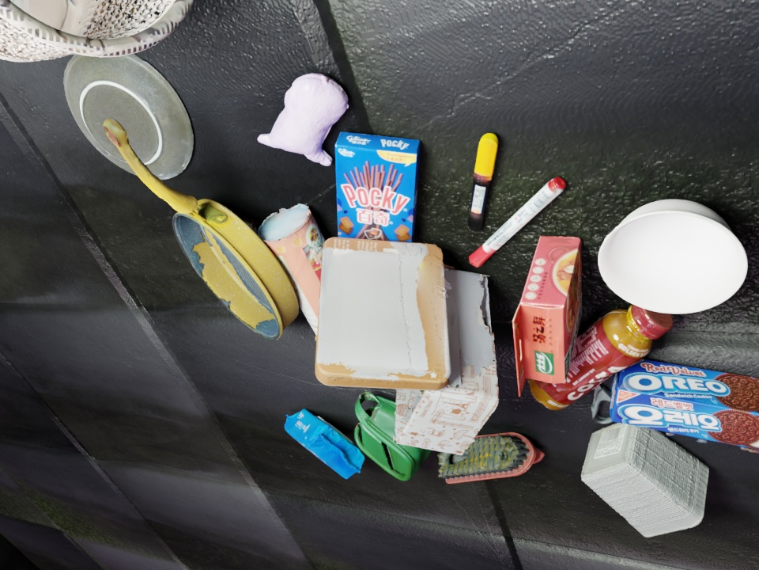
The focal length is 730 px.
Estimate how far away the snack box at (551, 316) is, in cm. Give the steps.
Endpoints: (555, 236), (538, 381)
Real size ≈ 14.8 cm
Apparent size = √((555 − 538)² + (381 − 236)²) = 146 px
Distance = focal length × real size ÷ apparent size = 730 × 14.8 ÷ 146 = 74.0 cm
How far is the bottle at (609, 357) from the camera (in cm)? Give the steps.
Endpoints: (541, 404), (653, 312)
Real size ≈ 15.6 cm
Apparent size = √((653 − 541)² + (404 − 312)²) = 145 px
Distance = focal length × real size ÷ apparent size = 730 × 15.6 ÷ 145 = 78.5 cm
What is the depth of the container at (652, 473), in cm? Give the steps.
Endpoints: (580, 476), (709, 476)
Real size ≈ 15.5 cm
Apparent size = 709 − 580 = 129 px
Distance = focal length × real size ÷ apparent size = 730 × 15.5 ÷ 129 = 87.7 cm
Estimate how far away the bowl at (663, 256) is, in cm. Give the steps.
Endpoints: (597, 258), (747, 258)
Real size ≈ 13.6 cm
Apparent size = 747 − 597 = 150 px
Distance = focal length × real size ÷ apparent size = 730 × 13.6 ÷ 150 = 66.2 cm
